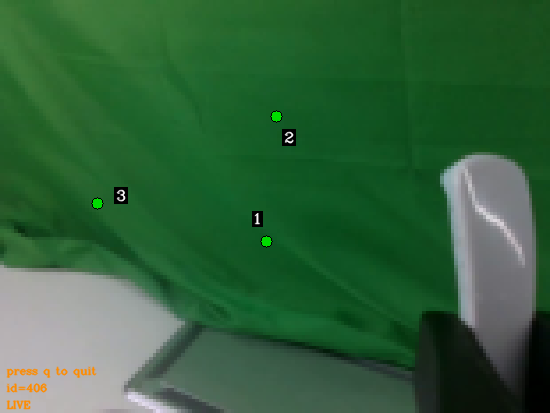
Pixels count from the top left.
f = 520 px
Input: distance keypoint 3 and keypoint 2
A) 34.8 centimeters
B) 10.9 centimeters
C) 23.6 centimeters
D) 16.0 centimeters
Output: C
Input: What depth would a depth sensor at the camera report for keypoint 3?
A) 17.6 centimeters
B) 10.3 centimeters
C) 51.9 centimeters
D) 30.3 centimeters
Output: C
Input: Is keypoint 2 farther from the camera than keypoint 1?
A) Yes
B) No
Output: B
